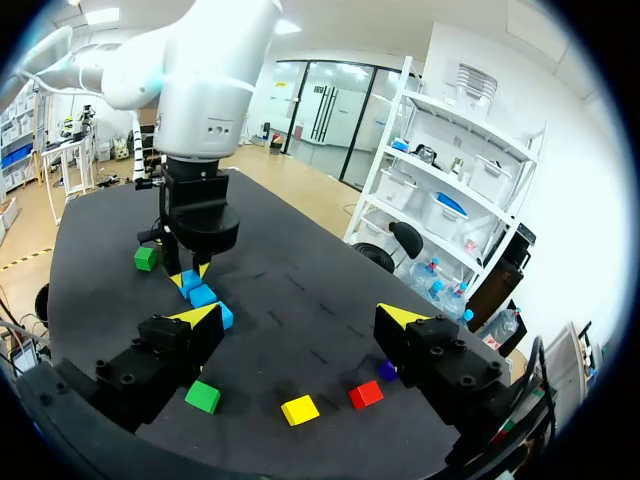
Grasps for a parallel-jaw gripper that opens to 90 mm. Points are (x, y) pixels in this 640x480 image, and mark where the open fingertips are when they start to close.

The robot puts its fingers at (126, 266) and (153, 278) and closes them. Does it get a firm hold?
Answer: No

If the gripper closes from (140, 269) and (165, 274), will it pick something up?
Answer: No

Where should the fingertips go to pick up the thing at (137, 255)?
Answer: [[131, 259], [159, 269]]

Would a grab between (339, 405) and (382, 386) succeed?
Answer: Yes

